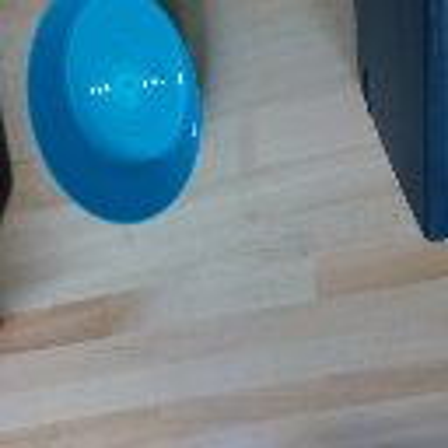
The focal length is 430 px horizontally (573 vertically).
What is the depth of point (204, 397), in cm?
44.0
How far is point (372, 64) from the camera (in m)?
0.280
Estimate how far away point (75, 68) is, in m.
0.329
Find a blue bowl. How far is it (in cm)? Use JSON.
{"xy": [113, 106], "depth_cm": 34.0}
